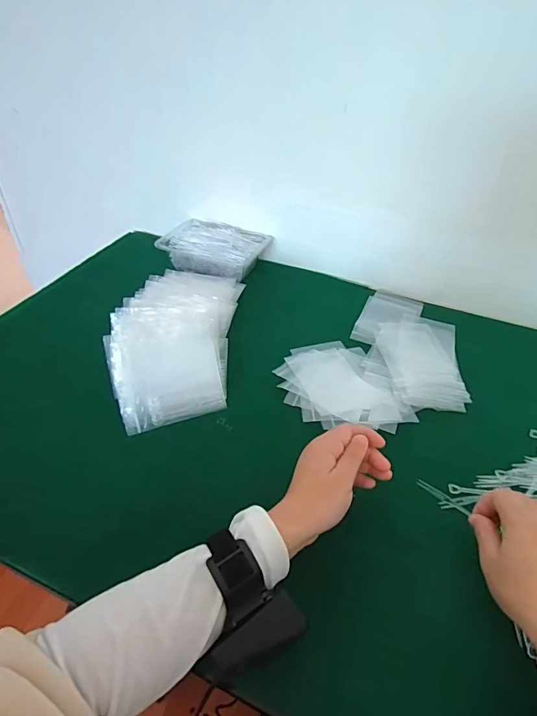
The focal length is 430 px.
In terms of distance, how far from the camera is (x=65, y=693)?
0.893 ft

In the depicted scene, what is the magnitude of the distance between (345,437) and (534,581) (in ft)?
0.581

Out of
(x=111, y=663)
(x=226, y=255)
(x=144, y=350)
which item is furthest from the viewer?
(x=226, y=255)

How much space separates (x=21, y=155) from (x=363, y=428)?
36.44 inches

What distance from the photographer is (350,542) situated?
19.10 inches

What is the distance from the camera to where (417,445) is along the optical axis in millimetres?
503

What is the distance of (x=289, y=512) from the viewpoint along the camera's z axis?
375 millimetres

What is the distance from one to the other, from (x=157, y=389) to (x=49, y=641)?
0.264 meters

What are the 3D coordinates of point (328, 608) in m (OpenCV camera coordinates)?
(0.065, 0.270, 0.464)

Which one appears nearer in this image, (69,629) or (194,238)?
(69,629)

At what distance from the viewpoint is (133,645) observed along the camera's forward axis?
0.299m

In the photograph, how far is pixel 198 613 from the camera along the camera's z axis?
0.324 metres

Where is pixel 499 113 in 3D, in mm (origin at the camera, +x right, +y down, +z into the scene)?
(433, -459, 809)

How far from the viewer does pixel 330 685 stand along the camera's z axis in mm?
432

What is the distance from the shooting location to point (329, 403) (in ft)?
1.759

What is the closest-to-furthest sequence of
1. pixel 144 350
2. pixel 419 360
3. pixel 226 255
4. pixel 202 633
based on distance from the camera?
pixel 202 633, pixel 144 350, pixel 419 360, pixel 226 255

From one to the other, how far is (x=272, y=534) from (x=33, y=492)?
0.418 m

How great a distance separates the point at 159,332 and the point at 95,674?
34.8cm

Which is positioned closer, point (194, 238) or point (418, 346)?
point (418, 346)

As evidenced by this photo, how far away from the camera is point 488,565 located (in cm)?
34.9

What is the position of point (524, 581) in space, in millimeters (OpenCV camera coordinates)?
(194, 169, 327)

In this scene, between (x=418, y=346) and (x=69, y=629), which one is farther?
(x=418, y=346)

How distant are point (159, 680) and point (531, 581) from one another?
284 mm
